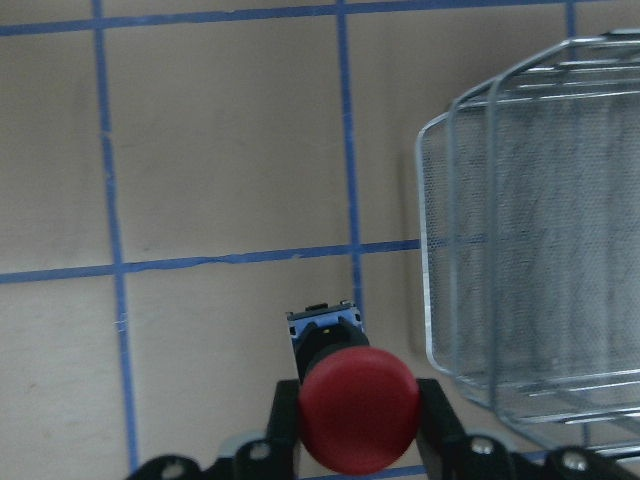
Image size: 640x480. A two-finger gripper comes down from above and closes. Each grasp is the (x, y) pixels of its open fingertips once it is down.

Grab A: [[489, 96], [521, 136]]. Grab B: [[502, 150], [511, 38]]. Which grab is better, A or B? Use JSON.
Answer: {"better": "B", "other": "finger_hits_object"}

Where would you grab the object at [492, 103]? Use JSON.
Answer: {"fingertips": [[466, 80], [574, 73]]}

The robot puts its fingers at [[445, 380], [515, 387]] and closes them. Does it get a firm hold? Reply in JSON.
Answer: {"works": true}

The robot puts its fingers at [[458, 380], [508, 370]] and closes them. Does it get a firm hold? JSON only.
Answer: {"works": true}

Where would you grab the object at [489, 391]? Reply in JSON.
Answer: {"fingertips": [[461, 350], [509, 352]]}

